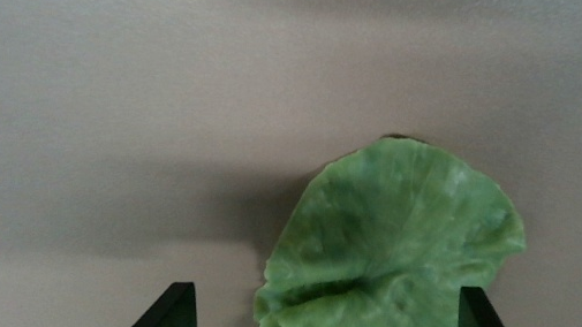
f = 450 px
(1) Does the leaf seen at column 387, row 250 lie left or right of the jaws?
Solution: right
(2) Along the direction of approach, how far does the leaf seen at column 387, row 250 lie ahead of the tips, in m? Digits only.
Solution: 0.022
